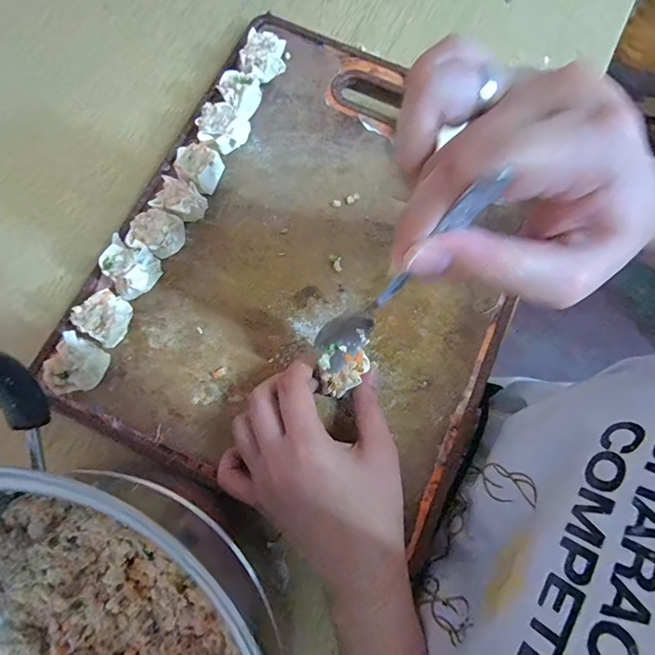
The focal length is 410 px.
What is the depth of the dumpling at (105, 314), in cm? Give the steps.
Edges: (73, 307), (122, 341)
True size ≈ 4.2 cm
Size in pixels = √((122 - 73)² + (341 - 307)²) = 60 px
Depth = focal length · true size / size in pixels = 410 · 4.2 / 60 = 28.7 cm
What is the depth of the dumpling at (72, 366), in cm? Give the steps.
Edges: (91, 341), (55, 395)
True size ≈ 4.5 cm
Size in pixels = √((91 - 55)² + (395 - 341)²) = 65 px
Depth = focal length · true size / size in pixels = 410 · 4.5 / 65 = 28.4 cm
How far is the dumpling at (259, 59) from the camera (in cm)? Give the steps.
Edges: (262, 31), (262, 84)
True size ≈ 4.5 cm
Size in pixels = 84 - 31 = 53 px
Depth = focal length · true size / size in pixels = 410 · 4.5 / 53 = 34.8 cm
